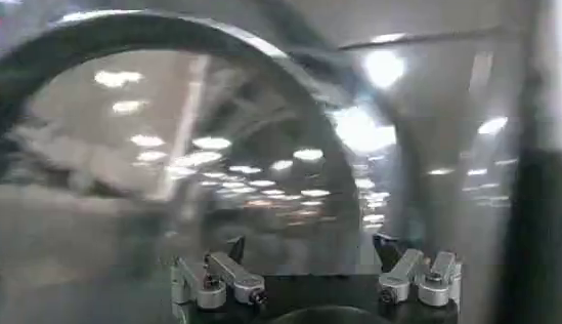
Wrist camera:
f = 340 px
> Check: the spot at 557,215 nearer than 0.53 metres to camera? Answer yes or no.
Yes.
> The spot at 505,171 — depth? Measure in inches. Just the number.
14
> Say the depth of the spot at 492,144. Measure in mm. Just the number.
372
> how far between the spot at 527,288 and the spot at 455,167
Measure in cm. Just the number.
14
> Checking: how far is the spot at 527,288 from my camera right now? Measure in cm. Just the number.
32
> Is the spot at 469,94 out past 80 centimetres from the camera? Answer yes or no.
No.
